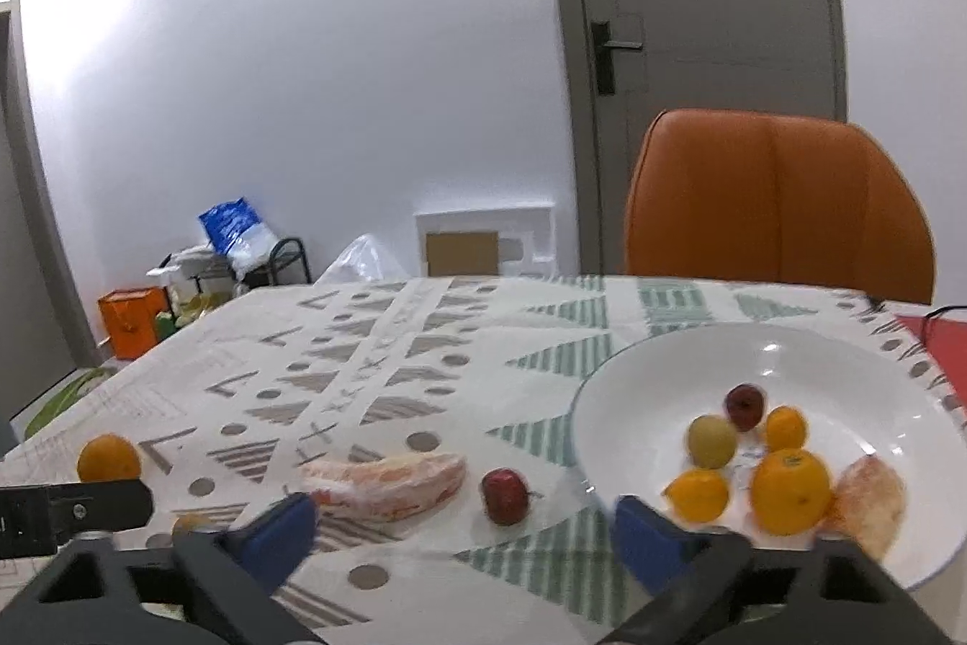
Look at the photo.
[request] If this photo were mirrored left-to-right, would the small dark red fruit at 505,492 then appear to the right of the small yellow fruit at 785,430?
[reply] Yes
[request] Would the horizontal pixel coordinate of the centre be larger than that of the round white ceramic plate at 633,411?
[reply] No
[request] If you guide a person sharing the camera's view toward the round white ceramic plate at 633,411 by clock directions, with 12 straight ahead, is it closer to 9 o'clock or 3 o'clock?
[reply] 3 o'clock
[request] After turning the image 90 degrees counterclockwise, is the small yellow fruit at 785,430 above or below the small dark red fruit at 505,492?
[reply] Above
